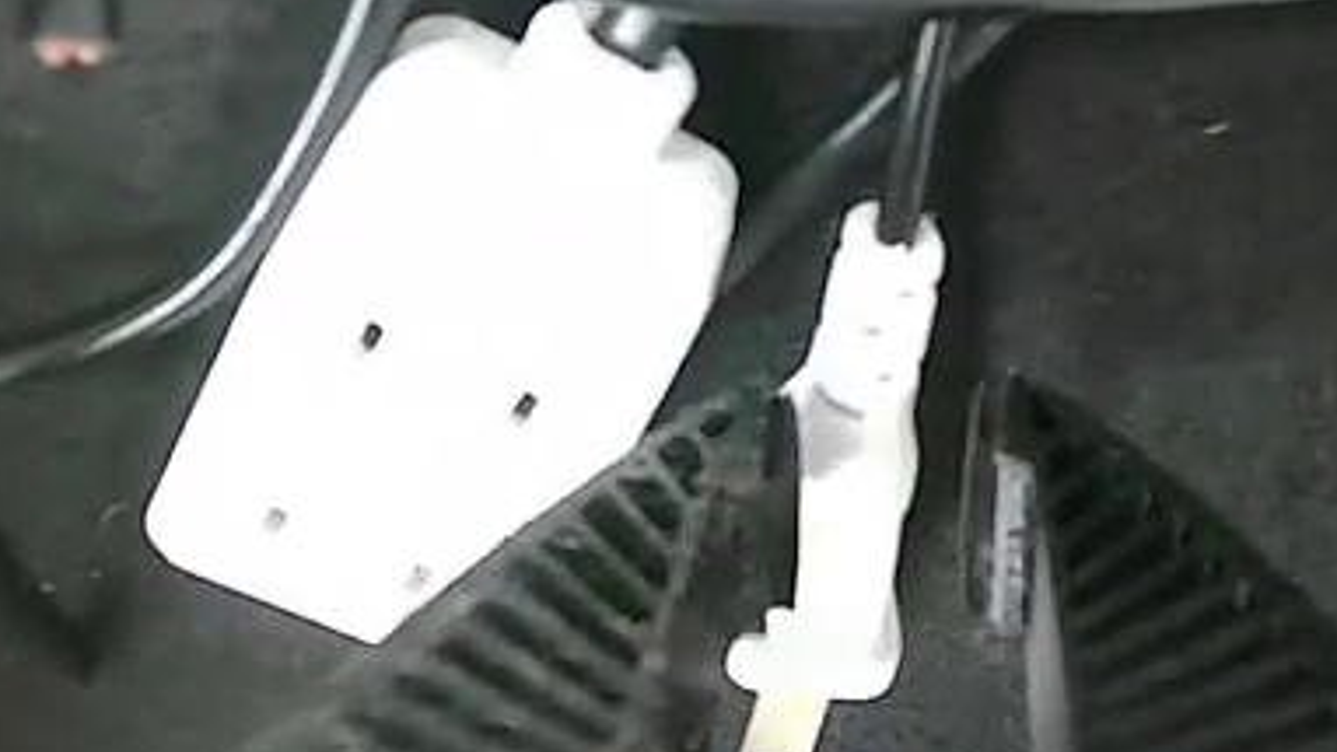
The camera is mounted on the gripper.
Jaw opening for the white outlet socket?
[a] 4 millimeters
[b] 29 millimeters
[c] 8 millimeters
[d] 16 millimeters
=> [b]
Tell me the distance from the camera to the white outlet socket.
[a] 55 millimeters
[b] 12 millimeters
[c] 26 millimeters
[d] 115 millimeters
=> [d]
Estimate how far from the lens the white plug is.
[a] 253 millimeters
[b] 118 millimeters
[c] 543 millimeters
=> [b]
